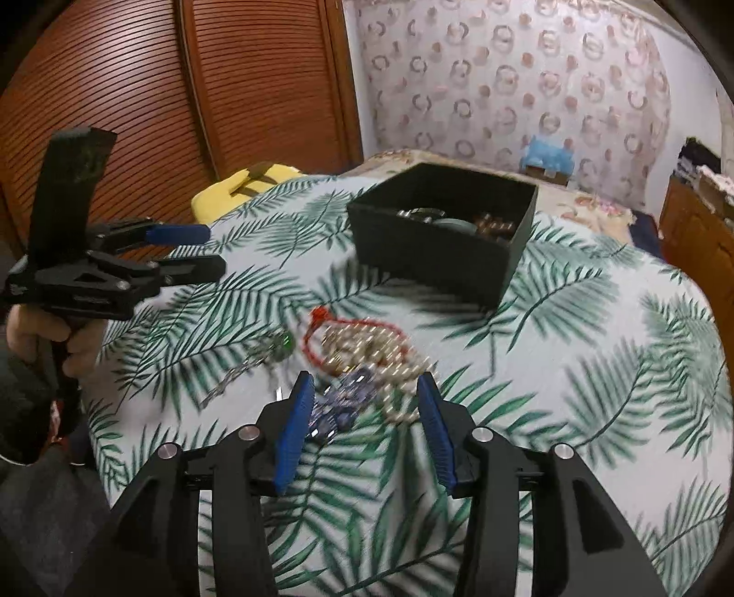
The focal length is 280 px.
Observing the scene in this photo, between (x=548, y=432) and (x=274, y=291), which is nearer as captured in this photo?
(x=548, y=432)

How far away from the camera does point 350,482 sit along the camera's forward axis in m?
0.120

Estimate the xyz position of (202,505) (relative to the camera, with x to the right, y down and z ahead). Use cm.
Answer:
(-9.1, 10.9, 11.0)

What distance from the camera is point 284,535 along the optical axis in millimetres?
101

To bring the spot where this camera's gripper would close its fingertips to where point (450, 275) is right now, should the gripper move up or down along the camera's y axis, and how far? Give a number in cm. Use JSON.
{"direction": "up", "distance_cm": 6.0}

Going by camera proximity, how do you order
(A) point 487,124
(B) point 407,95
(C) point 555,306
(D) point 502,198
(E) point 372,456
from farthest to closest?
(B) point 407,95 > (A) point 487,124 > (D) point 502,198 > (C) point 555,306 > (E) point 372,456

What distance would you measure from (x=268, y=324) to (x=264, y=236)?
15.2cm

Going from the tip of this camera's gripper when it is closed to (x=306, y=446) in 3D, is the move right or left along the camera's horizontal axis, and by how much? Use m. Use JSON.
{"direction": "left", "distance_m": 0.033}

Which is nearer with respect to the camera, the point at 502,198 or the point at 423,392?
the point at 423,392

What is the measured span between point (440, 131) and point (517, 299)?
2106mm

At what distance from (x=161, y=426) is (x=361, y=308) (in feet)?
0.568

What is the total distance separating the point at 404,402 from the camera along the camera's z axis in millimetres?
148

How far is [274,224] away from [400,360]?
25.7 centimetres

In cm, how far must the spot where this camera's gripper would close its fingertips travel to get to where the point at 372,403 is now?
2.5

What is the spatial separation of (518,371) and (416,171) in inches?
8.44

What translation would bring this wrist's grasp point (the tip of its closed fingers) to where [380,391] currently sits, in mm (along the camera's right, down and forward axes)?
(7, 9, 22)

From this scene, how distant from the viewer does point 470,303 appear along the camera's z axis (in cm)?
19.3

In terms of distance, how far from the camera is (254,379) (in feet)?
0.563

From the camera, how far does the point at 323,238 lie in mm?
286

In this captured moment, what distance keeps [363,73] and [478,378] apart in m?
2.458

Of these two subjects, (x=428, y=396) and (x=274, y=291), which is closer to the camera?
(x=428, y=396)

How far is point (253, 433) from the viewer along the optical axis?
0.234 ft

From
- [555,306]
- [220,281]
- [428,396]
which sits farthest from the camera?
[220,281]

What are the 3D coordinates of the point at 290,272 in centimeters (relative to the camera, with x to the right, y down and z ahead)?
(-6.9, -3.5, 25.1)

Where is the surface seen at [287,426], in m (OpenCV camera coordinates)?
(-0.024, 0.036, 0.080)

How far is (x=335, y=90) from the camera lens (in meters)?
1.047

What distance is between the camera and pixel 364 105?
186.6 cm
